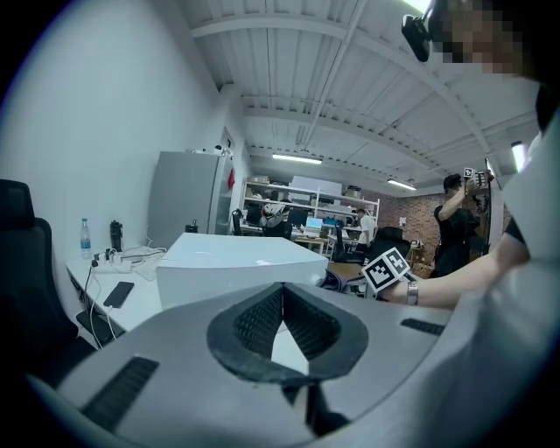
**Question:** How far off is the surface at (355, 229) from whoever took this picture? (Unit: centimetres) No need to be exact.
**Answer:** Its depth is about 353 cm.

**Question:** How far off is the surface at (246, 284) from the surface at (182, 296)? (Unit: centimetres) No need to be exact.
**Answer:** My estimate is 14 cm.

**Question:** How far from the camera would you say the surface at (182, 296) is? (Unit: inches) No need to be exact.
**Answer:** Roughly 8 in from the viewpoint.

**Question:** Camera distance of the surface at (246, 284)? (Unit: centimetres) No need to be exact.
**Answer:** The camera is 28 cm from the surface at (246, 284).

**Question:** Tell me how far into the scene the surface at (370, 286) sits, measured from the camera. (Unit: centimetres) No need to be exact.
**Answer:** 25 cm.

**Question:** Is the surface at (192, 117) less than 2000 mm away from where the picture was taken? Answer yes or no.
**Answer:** Yes.

